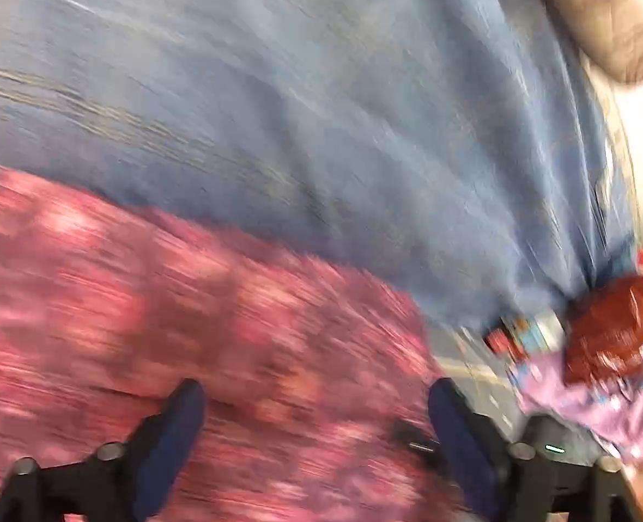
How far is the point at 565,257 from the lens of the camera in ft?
1.536

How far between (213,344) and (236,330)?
24mm

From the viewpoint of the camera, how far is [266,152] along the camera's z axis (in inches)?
10.63

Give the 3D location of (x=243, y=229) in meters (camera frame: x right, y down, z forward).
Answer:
(-0.073, -0.030, 0.311)

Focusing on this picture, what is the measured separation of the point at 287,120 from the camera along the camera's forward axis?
0.845 ft

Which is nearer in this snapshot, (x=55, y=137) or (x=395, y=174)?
(x=55, y=137)

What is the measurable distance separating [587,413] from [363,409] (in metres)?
0.518

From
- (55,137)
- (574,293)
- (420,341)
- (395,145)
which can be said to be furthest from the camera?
(574,293)

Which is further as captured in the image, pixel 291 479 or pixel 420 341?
pixel 420 341

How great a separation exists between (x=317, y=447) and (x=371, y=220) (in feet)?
0.739

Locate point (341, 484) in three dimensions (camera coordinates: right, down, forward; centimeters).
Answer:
(1.8, 19.1, 24.1)

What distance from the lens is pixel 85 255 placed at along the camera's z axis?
216 millimetres

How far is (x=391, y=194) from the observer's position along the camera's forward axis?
327mm

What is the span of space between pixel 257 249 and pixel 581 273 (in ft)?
2.038

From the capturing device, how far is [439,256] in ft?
1.311

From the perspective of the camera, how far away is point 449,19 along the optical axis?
220mm

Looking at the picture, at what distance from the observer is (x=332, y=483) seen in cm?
23.9

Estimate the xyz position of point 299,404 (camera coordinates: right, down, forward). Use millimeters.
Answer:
(-19, 119, 261)

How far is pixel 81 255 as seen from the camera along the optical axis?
0.705ft

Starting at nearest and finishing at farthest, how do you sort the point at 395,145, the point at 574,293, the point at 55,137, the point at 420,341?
1. the point at 55,137
2. the point at 395,145
3. the point at 420,341
4. the point at 574,293

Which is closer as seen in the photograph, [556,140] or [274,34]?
[274,34]

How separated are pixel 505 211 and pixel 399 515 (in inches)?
14.40

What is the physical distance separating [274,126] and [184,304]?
15.9cm
